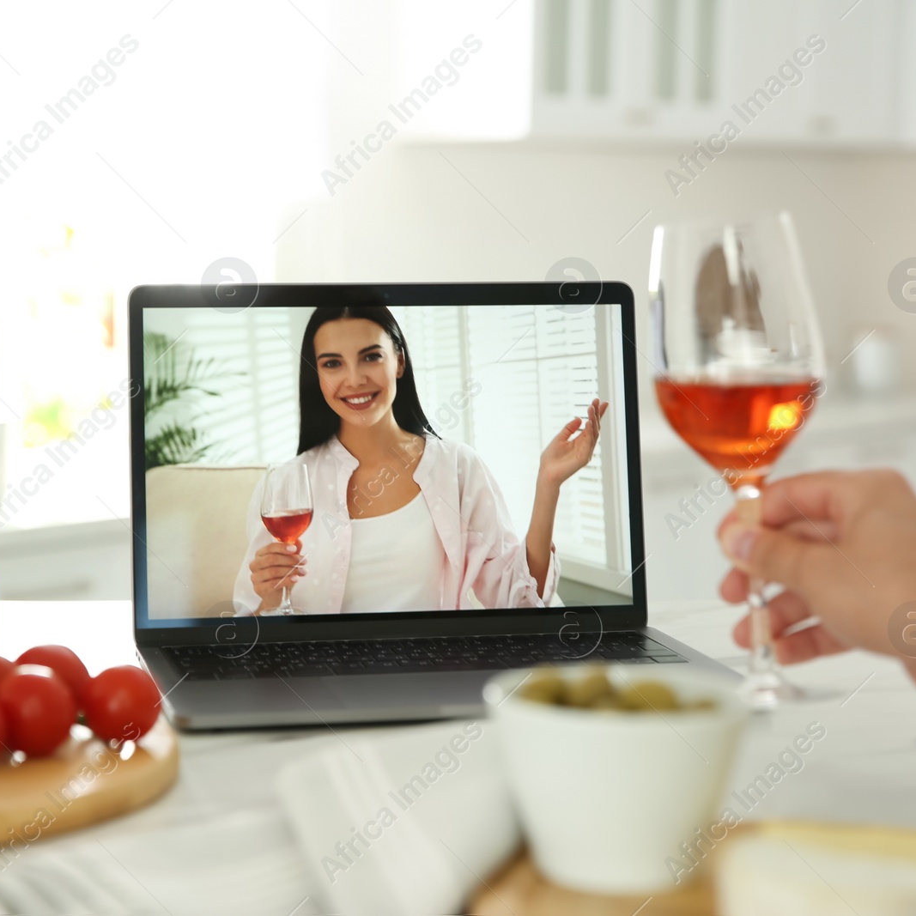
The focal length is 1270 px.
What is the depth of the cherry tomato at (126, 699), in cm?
66.1
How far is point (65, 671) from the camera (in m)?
0.691
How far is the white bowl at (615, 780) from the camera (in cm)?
46.8
